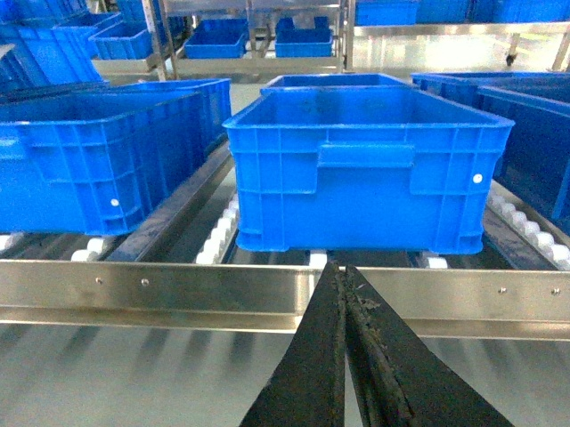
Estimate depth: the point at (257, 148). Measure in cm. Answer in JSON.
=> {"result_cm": 39.6}
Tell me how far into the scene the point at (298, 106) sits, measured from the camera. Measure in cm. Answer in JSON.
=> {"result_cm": 77.7}
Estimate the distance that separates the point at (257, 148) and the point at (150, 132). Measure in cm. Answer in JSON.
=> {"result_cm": 25.9}
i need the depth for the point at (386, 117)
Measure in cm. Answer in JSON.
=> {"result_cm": 77.9}
